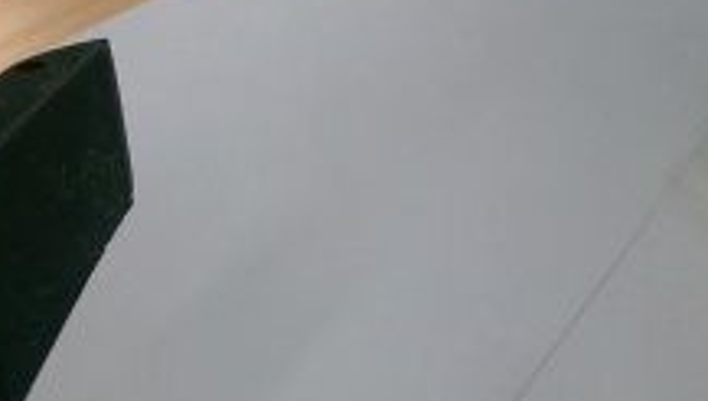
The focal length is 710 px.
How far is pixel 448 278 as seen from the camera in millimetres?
320

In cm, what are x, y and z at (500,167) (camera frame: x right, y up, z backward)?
(7.6, 1.7, -36.3)

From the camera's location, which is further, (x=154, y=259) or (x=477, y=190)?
(x=477, y=190)

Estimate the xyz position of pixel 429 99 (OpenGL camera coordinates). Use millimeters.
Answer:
(42, 57, -391)

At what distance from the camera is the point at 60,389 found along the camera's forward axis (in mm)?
275

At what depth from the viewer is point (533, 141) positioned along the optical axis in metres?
0.378

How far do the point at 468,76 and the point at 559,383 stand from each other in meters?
0.186

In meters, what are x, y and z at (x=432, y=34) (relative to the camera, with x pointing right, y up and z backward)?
(0.048, 0.102, -0.426)

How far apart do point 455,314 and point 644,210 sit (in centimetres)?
12.1

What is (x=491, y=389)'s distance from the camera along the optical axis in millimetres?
289

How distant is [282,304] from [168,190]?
0.265ft

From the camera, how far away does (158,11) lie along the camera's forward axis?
1.364ft

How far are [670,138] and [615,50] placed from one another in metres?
0.077

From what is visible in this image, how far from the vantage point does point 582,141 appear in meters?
0.381

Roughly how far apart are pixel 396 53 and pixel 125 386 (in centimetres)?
23.4

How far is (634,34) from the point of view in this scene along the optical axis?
446 millimetres

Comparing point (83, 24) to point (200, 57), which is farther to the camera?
point (83, 24)

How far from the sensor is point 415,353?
296 mm

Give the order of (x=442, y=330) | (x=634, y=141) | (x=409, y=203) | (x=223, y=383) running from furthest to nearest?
1. (x=634, y=141)
2. (x=409, y=203)
3. (x=442, y=330)
4. (x=223, y=383)

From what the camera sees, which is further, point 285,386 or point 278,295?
point 278,295

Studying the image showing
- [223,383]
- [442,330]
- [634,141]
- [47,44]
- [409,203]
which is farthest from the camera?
[47,44]

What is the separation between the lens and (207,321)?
297 mm

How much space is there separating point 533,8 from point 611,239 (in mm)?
185
